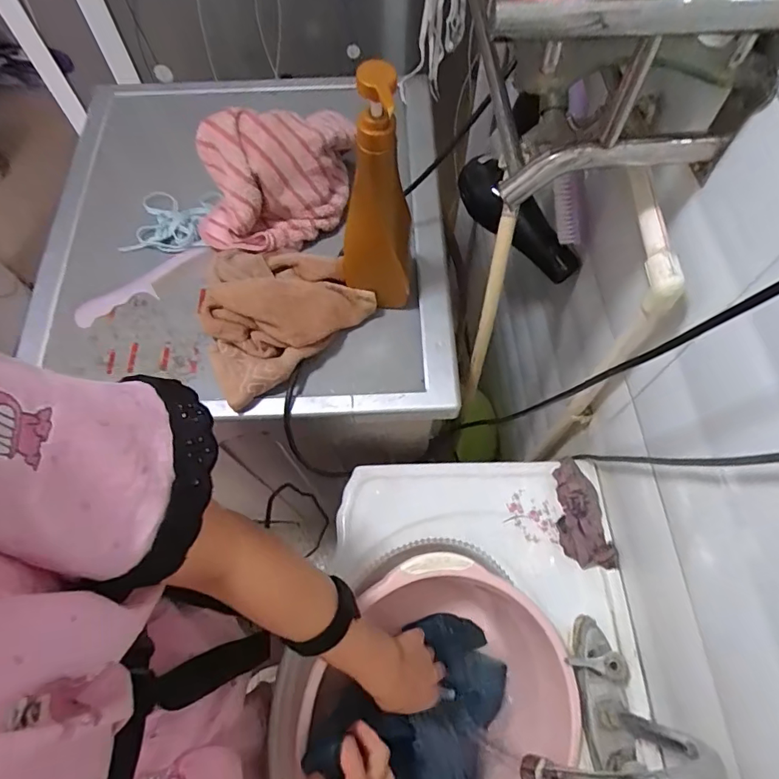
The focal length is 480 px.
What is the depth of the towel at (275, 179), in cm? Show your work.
Endpoints: (196, 145), (354, 145)
True size ~ 20.9 cm
Apparent size = 354 - 196 = 158 px
Distance = focal length * true size / apparent size = 480 * 20.9 / 158 = 63.5 cm
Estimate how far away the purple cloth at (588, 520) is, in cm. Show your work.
Endpoints: (566, 458), (604, 568)
True size ~ 15.5 cm
Apparent size = sqrt((604 - 566)**2 + (568 - 458)**2) = 116 px
Distance = focal length * true size / apparent size = 480 * 15.5 / 116 = 64.1 cm
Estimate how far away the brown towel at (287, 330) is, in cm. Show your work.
Endpoints: (198, 308), (376, 308)
True size ~ 22.0 cm
Apparent size = 376 - 198 = 178 px
Distance = focal length * true size / apparent size = 480 * 22.0 / 178 = 59.3 cm
